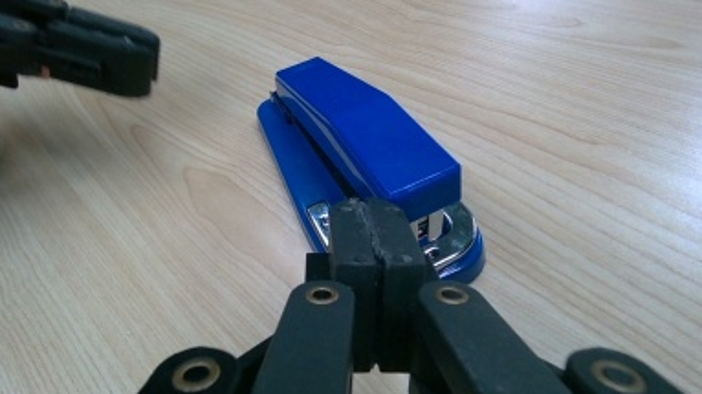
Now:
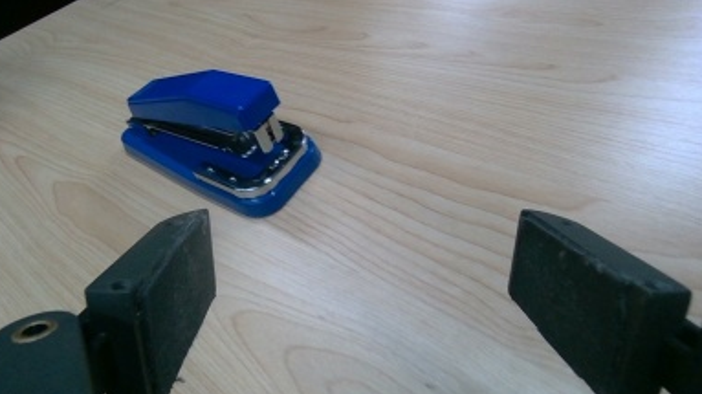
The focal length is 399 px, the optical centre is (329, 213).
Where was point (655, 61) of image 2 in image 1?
out of view
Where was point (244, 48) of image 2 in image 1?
[409, 20]
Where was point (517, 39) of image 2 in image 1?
out of view
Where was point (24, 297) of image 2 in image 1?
[166, 332]
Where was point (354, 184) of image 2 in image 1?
[635, 241]
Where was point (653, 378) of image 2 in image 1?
on the gripper
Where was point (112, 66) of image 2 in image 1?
[236, 24]
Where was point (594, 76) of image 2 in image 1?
out of view
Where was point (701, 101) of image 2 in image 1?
out of view
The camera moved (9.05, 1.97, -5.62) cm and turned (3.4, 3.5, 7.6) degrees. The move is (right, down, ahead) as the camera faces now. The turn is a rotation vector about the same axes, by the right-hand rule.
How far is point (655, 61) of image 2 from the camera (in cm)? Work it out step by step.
In image 1: out of view, so can't triangulate
Estimated depth ~ 22.4 cm
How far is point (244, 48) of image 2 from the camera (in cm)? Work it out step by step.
In image 1: (409, 20)
Lens distortion: small
Corrected for the turn = (409, 20) rotated by (-3.4, -3.5, -7.6) degrees = (359, 43)
Shift in x = 359 - 244 = 115 px
Pixels from centre = 359 - 329 = 30 px
Depth = (focal length * move right - pixels from centre * move ahead) / shift = (399 * 9.05 - 30 * (-5.62)) / 115 = (3610.95 - (-168.6)) / 115 = 3779.55 / 115 = 32.9 cm
